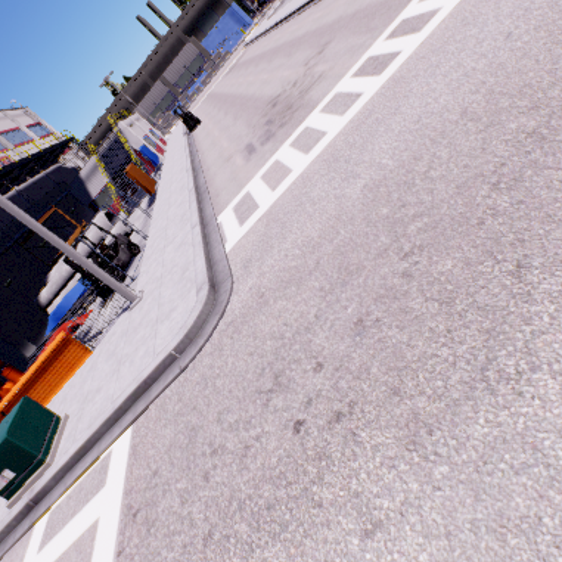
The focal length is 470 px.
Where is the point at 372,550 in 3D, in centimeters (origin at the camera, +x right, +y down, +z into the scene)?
(59, 183, 340)

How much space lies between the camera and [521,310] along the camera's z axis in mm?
3805

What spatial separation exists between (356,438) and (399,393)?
52 cm

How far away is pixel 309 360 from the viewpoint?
5.35 m

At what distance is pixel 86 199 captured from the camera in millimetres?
41210

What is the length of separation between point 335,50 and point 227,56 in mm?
67777

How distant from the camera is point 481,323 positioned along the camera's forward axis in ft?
13.1

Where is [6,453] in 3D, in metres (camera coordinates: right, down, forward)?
(-5.42, 3.40, 8.71)

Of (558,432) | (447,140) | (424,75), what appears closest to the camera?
(558,432)

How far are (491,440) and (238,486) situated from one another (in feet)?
8.45

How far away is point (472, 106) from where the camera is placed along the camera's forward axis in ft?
20.5

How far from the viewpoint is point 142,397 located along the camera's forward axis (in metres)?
8.16

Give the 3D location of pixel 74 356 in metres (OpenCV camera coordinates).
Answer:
(-5.76, 2.09, 12.45)

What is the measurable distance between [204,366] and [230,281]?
6.22 ft

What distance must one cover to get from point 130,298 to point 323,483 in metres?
9.31

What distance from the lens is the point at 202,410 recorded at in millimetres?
6394

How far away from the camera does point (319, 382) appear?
196 inches

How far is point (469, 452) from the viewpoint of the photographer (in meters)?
3.38

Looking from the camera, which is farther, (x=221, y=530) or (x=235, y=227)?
(x=235, y=227)

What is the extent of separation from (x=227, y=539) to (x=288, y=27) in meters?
32.8

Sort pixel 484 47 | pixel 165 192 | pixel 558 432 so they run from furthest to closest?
pixel 165 192 → pixel 484 47 → pixel 558 432

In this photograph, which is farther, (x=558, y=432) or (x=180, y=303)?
(x=180, y=303)
